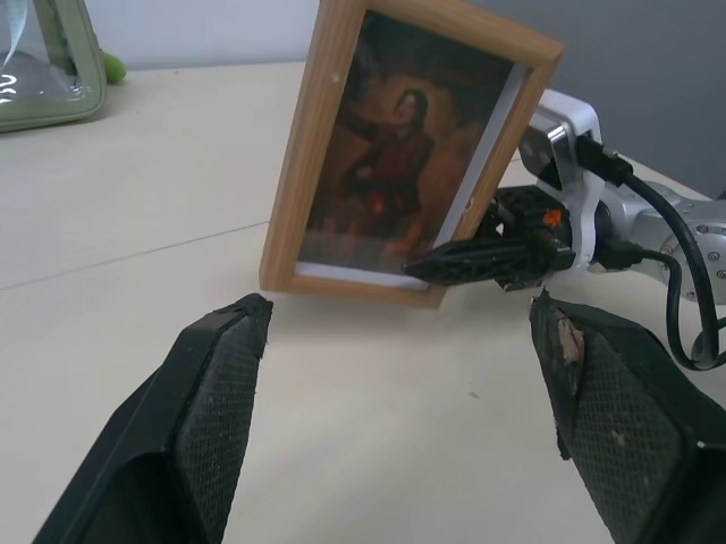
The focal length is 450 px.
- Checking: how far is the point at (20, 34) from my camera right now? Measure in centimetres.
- 40.3 centimetres
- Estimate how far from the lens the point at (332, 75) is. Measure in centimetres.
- 20.1 centimetres
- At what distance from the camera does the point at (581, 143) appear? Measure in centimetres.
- 24.4 centimetres
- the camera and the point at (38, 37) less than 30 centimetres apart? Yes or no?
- no
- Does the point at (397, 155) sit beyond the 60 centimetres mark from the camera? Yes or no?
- no
